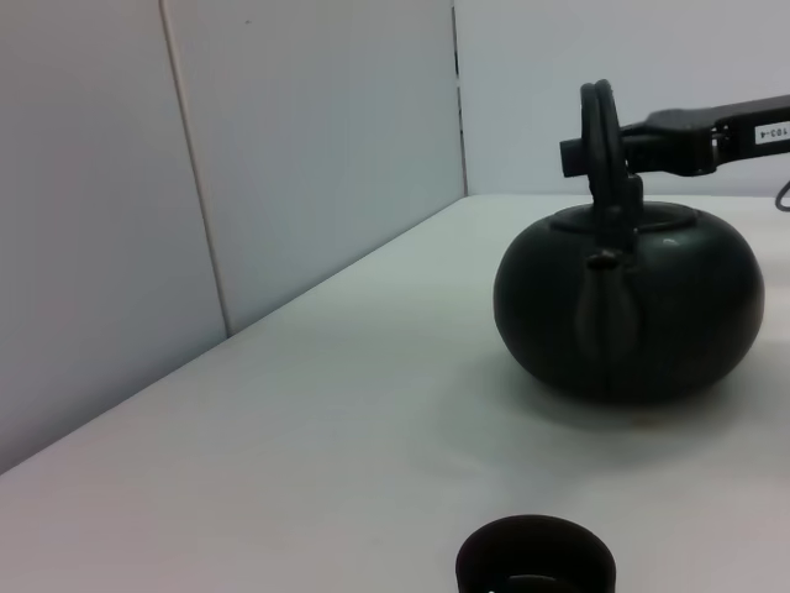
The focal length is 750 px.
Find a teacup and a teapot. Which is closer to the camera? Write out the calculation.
Teacup: at (535, 566), depth ~ 26.9 cm
Teapot: at (631, 298), depth ~ 34.4 cm
Comparison: 26.9 < 34.4
Answer: teacup
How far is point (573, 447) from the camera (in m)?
0.359
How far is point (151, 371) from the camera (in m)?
0.490
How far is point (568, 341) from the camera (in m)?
0.362
